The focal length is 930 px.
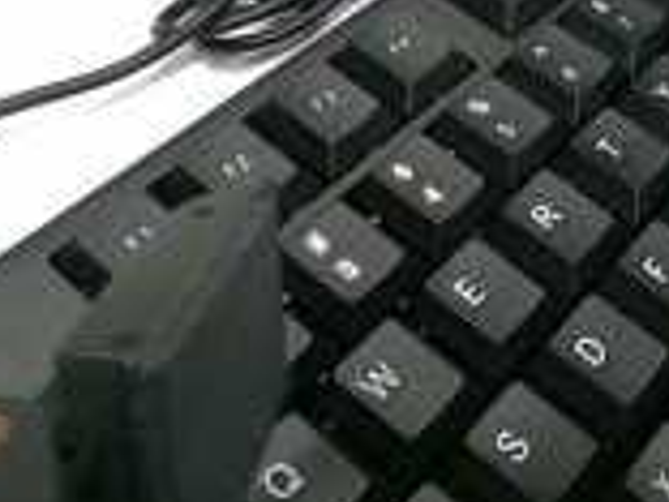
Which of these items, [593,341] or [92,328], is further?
[593,341]

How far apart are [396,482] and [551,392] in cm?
2.6

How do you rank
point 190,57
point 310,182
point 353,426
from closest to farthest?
point 353,426
point 310,182
point 190,57

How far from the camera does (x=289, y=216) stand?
0.480 ft

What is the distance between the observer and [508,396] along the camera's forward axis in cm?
12.6

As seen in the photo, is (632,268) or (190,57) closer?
(632,268)

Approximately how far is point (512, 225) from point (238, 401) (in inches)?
2.72

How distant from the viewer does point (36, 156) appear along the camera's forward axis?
6.85 inches

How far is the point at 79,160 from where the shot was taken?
17.3cm

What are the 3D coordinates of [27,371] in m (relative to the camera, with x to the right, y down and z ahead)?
(-0.039, 0.015, 0.130)

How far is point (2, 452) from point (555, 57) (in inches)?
4.86

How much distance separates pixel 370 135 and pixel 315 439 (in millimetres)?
54

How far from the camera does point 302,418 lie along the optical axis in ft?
0.408

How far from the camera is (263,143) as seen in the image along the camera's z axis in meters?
0.147

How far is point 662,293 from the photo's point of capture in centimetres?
13.6

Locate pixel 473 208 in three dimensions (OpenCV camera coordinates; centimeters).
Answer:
(2.2, -0.7, 14.5)

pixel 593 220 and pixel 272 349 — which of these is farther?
pixel 593 220

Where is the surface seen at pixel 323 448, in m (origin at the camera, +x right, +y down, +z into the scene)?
(-0.001, 0.025, 0.122)

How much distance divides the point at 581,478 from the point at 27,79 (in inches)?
4.97

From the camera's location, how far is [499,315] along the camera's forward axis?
0.437 feet

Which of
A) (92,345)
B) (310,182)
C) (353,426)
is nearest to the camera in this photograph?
(92,345)

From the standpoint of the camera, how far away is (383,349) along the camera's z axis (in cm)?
12.9
